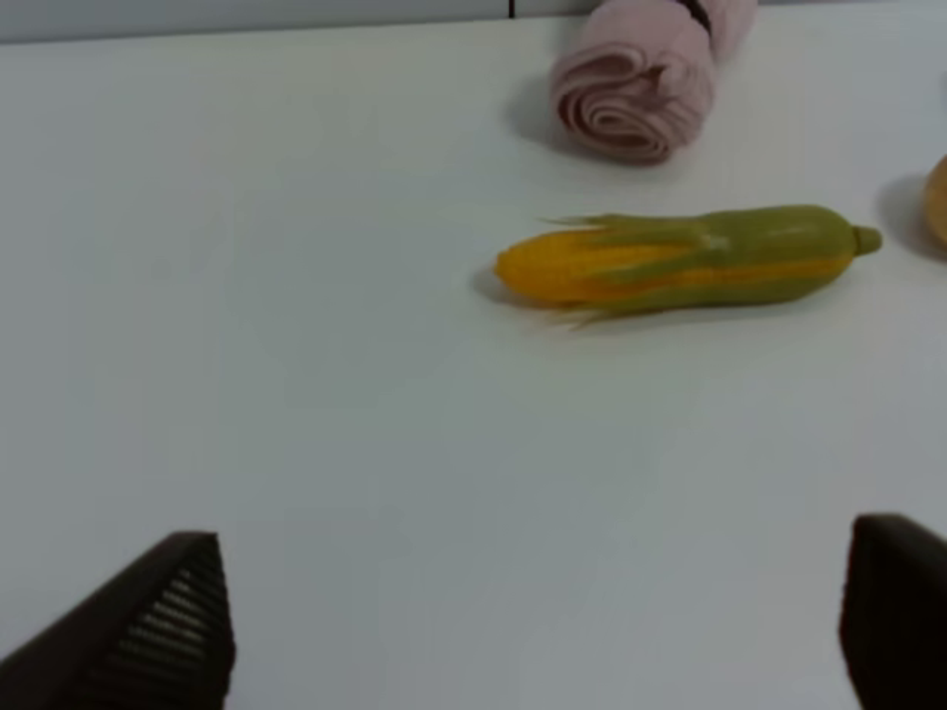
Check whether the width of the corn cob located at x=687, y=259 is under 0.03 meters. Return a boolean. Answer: False
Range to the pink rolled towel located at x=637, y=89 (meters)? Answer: 0.481 meters
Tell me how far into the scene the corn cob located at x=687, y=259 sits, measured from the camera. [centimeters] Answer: 43.5 centimeters
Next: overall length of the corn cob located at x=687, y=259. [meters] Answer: 0.198 meters
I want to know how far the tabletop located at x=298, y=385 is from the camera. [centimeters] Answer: 42.9 centimeters
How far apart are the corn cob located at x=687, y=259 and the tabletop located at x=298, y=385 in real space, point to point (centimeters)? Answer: 19.6 centimeters
